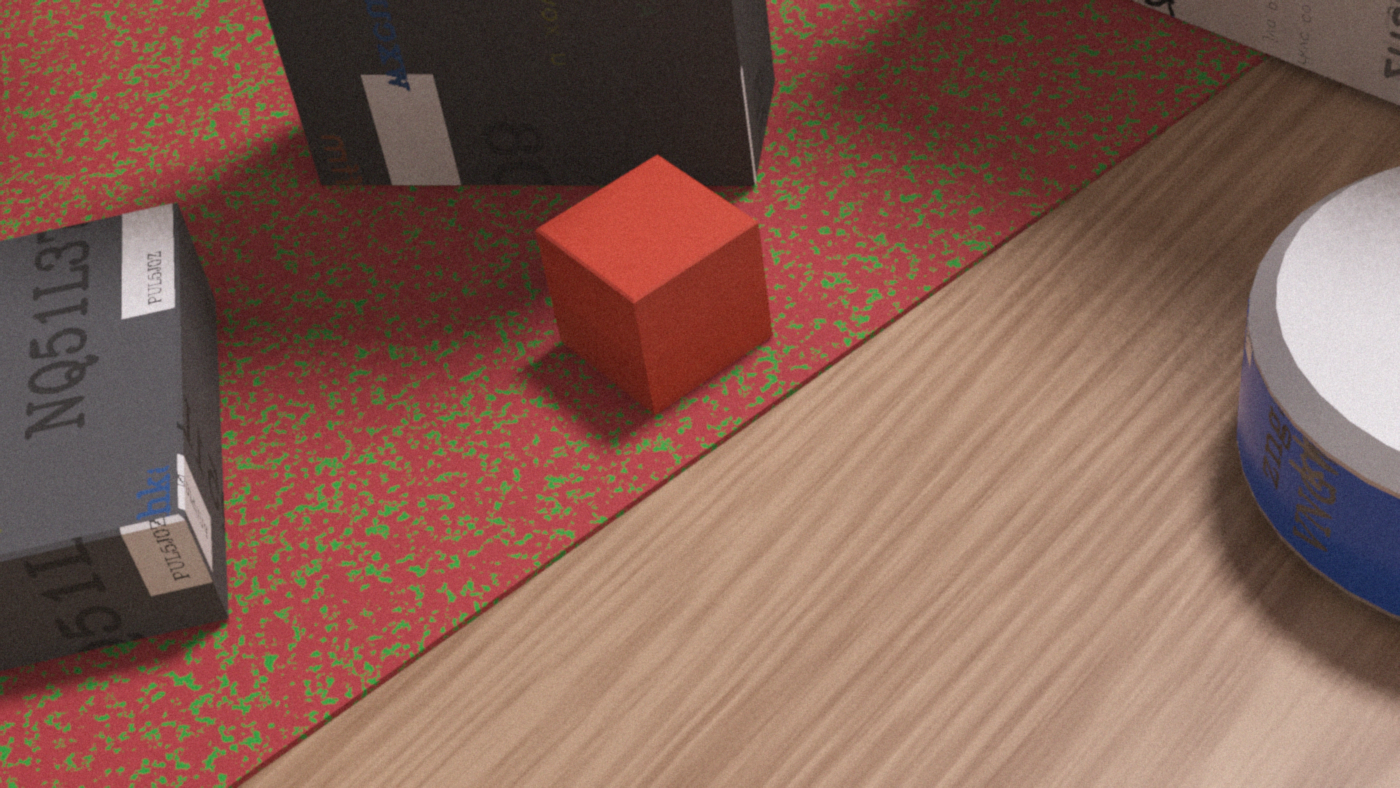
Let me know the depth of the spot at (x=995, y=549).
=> approx. 0.339m
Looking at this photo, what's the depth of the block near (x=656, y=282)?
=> approx. 0.351m
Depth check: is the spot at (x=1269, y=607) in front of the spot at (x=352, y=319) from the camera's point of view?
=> yes
